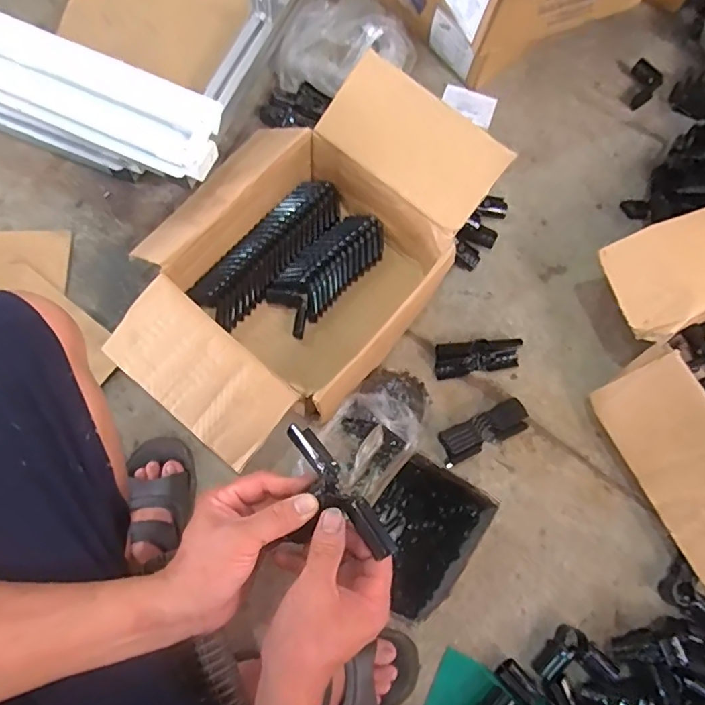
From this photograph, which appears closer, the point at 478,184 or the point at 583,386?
the point at 478,184

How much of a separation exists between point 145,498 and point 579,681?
2.103 feet

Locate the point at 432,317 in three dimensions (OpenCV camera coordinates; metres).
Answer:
(0.127, -0.055, 0.862)

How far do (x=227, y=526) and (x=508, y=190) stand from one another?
31.07 inches

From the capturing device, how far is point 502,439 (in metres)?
0.789

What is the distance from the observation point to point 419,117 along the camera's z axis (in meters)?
0.781

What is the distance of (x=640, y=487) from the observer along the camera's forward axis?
772 mm

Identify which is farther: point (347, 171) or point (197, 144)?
point (347, 171)

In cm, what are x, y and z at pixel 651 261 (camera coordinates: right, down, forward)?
(42.0, -12.6, 78.1)

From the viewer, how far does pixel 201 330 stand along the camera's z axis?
2.248 ft

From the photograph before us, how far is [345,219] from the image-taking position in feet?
2.854

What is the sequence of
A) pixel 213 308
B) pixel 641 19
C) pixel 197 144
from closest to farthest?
pixel 197 144
pixel 213 308
pixel 641 19

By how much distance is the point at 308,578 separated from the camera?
0.374 m

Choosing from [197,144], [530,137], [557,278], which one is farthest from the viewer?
[530,137]

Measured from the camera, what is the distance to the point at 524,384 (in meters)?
0.842

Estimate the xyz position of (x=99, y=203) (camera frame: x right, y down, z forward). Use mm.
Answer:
(-436, -255, 888)

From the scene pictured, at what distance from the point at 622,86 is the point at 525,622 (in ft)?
3.198

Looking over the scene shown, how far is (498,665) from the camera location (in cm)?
69.6

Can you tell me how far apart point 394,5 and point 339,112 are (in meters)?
0.398

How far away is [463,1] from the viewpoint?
2.811ft

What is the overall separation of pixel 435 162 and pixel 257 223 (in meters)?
0.290

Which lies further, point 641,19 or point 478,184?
point 641,19

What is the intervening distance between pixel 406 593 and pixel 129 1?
110.5 cm
